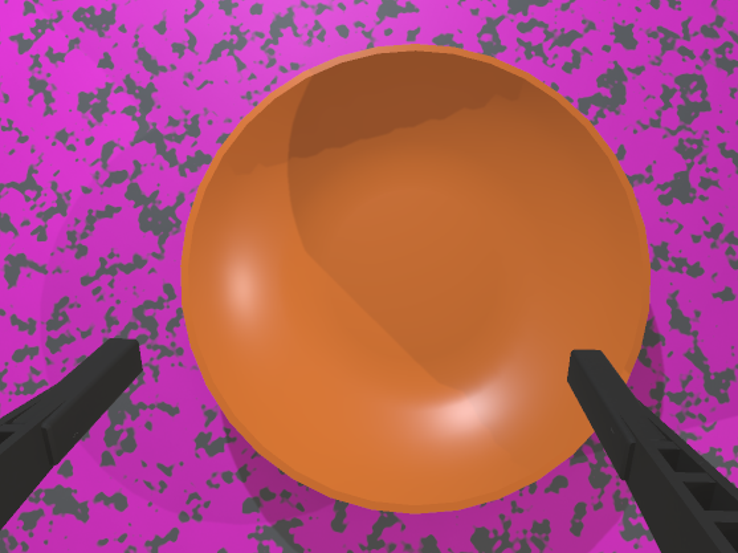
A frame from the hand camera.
Input: Horizontally speaking, is the bowl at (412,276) right of the tool tip?
Output: yes
Input: Is the surface at (301,198) less than 20 centimetres from the gripper's fingertips?
Output: yes
Input: Relative to the gripper's current aim, how far over and up or down is the surface at (689,369) (centimetres)?
Output: right: 14.0 centimetres / down: 6.4 centimetres
Input: Would the gripper still be short of the bowl after advancing 29 centimetres in the direction it points?
Output: no
Input: Is the gripper's aim off the surface at (323,252) by no more than 1 centimetre?
Output: no
Input: how much further does the gripper need to advance to be level with the surface at (689,369)
Measure in centimetres.
Output: 10.6 centimetres
Input: How far does the TCP still need to travel forward to reach the level of the surface at (323,252) (centimetres)?
Output: 12.2 centimetres
